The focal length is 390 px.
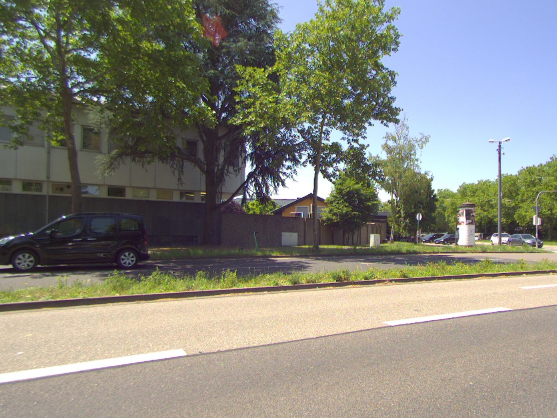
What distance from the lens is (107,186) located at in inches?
1091

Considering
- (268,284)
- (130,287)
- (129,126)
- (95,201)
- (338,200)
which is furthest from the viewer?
(338,200)

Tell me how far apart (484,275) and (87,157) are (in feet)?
75.1

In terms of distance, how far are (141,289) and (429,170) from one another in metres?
43.3

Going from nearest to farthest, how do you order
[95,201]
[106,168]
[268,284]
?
[268,284] → [106,168] → [95,201]

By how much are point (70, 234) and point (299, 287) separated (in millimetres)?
7564

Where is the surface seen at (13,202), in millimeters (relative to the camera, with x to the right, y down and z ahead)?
(-15238, -337, 23646)

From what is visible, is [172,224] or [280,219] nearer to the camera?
[172,224]

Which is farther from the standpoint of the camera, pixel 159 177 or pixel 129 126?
pixel 159 177

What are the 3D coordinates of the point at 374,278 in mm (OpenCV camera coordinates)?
(2557, 1771, 10335)

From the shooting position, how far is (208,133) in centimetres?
2586

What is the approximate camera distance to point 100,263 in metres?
13.5

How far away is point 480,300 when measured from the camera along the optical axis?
24.9ft

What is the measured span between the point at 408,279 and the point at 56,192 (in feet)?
72.6

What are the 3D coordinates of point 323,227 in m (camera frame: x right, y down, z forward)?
(4.15, 1.64, 36.05)

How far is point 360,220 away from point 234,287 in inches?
1149

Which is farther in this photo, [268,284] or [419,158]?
[419,158]

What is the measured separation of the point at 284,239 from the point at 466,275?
857 inches

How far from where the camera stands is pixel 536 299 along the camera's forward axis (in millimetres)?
7835

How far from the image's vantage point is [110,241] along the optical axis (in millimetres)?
12732

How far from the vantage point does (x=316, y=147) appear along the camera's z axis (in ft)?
66.2

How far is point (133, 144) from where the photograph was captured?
2289cm

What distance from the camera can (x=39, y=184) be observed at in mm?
24279
